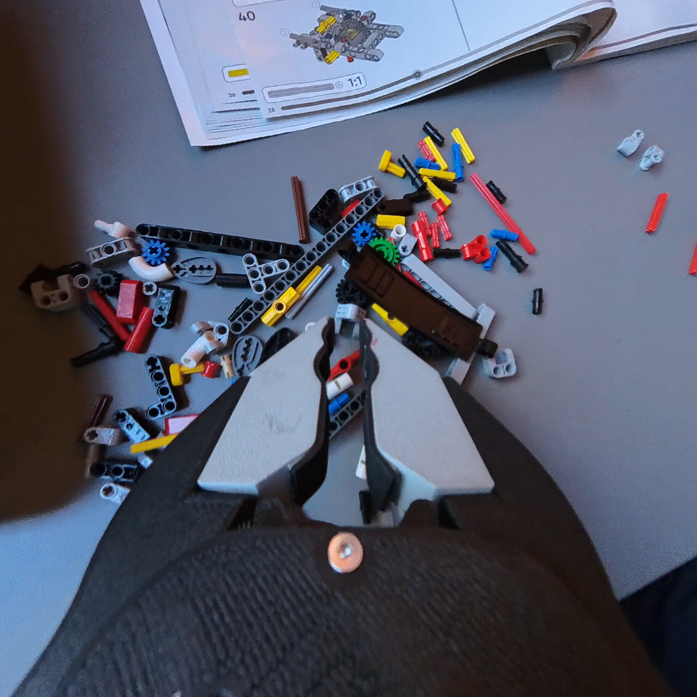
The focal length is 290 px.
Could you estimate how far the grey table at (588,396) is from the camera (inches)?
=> around 7.3 in
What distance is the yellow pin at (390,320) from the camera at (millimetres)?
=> around 167 mm
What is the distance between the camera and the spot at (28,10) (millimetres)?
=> around 163 mm
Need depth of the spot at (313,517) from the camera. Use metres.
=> around 0.160 m
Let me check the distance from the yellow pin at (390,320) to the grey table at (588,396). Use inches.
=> around 5.4 in
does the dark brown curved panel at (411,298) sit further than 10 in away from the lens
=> no
